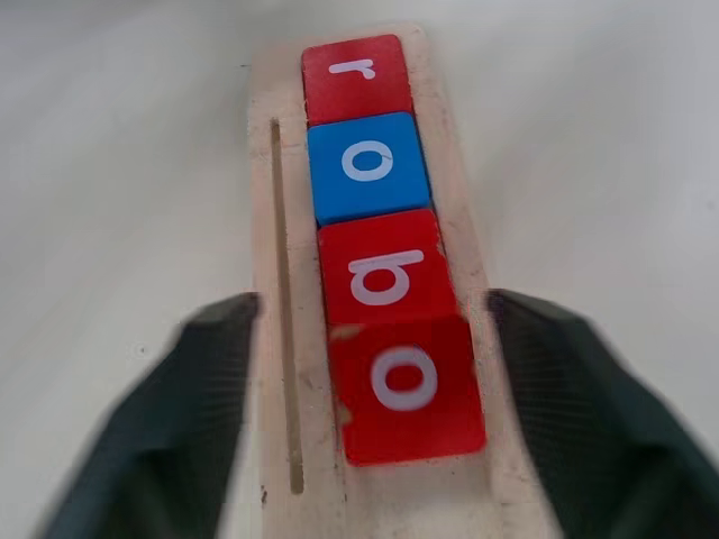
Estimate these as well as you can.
am i right that pixel 511,203 is further from camera than pixel 369,361
[A] Yes [B] No
A
What's the camera depth reading for pixel 416,23?
[A] 15.2 cm [B] 7.2 cm
A
Tell me the distance from the viewpoint to pixel 297,253.
[A] 19.8 cm [B] 7.0 cm [C] 11.7 cm [D] 33.5 cm
C
Checking: how far is pixel 297,253 from pixel 360,263 (cm)?
2.1 cm
